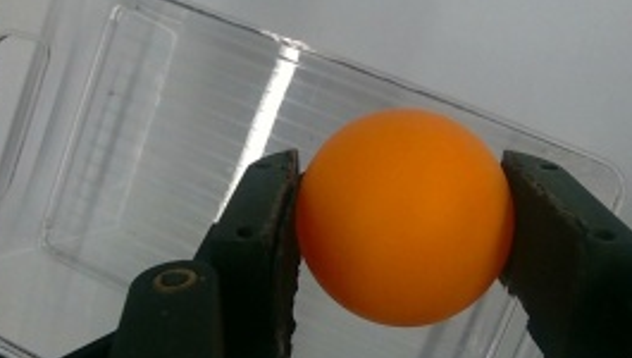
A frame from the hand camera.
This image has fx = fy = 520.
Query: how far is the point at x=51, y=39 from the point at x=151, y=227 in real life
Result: approx. 0.126m
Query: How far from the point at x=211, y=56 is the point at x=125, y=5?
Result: approx. 0.061m
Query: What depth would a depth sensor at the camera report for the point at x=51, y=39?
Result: approx. 0.311m
